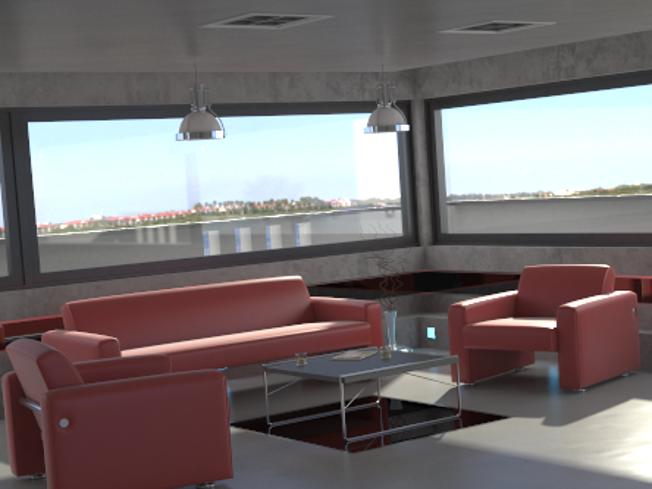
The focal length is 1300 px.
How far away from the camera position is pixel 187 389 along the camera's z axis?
24.1 feet

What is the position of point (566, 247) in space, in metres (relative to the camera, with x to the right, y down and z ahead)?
(2.17, 0.03, 11.69)

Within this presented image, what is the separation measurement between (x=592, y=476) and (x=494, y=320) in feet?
10.7

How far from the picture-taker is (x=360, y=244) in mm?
12948

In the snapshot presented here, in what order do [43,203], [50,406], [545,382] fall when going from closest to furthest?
[50,406], [545,382], [43,203]

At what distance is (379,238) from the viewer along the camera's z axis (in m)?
13.1

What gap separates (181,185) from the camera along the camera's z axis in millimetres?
11847

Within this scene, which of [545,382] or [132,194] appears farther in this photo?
[132,194]

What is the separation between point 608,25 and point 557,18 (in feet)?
2.59

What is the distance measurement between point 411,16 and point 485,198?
17.2 feet

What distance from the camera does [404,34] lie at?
28.5 feet

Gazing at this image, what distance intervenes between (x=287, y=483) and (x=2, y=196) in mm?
4585

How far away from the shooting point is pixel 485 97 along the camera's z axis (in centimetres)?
1258

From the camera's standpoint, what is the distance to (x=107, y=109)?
11.4m

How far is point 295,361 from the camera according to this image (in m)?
9.37

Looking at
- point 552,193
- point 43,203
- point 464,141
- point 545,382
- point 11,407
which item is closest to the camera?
point 11,407

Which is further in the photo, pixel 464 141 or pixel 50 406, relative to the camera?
pixel 464 141

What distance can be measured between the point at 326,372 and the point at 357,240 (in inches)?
171

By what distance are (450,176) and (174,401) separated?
21.1 feet

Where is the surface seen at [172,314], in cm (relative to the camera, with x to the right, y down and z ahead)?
(-125, 58, 1065)

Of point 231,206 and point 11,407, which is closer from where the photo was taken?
point 11,407

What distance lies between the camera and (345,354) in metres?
9.47

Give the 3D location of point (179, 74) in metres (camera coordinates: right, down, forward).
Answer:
(-1.29, -1.51, 11.67)
